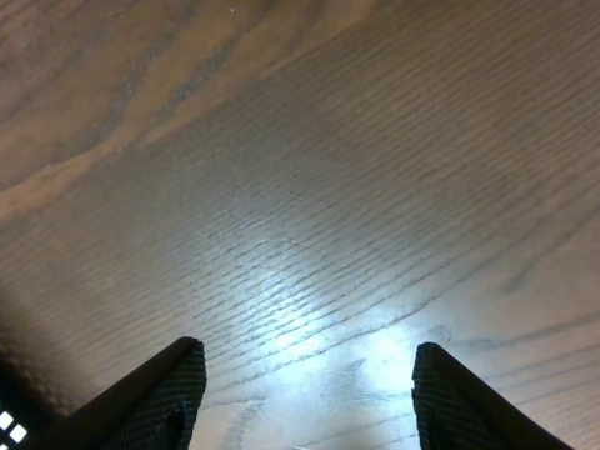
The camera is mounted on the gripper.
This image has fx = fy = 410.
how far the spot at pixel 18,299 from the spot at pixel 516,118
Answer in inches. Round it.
I'd say 12 in.
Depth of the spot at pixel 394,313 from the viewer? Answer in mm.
About 252 mm.
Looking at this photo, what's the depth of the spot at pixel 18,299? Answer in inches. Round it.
10 in or so.
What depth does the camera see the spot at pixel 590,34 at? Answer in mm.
Approximately 197 mm.
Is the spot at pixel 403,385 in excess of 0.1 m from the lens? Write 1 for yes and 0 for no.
1
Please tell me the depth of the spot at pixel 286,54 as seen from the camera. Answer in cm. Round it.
It's roughly 20 cm from the lens.
